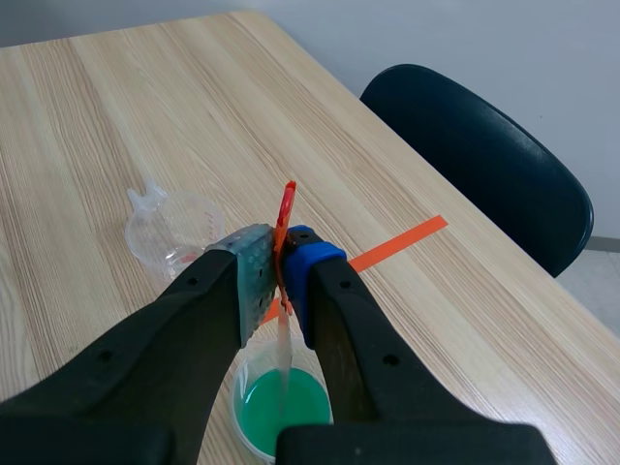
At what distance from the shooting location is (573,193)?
0.505m

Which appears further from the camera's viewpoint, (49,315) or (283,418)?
(49,315)

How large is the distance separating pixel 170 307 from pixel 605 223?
5.390 ft

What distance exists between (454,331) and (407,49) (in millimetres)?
708

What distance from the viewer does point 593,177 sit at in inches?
45.82

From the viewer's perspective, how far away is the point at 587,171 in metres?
1.146

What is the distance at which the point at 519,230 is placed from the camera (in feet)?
1.770

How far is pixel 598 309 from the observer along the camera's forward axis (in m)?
1.341

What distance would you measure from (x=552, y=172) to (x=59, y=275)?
2.105ft

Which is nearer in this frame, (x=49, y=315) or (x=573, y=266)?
(x=49, y=315)

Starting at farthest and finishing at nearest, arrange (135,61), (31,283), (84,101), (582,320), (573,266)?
(573,266) > (135,61) > (84,101) > (582,320) > (31,283)

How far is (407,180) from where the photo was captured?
0.575m

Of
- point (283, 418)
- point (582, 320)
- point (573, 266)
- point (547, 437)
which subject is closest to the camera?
point (283, 418)

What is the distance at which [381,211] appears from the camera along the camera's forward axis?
53.2 cm

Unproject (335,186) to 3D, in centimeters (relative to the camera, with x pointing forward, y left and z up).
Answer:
(55.1, -2.8, 6.4)

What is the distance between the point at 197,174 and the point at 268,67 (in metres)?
0.304

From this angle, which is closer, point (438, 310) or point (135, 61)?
point (438, 310)

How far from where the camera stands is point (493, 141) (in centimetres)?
57.1

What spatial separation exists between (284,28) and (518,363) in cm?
81.8

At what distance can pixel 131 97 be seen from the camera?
24.30 inches

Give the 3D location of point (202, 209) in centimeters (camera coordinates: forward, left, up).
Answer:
(40.8, 12.2, 2.2)

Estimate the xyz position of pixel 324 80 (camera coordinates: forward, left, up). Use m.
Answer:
(0.710, -0.015, 0.281)

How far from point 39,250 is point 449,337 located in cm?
48.5
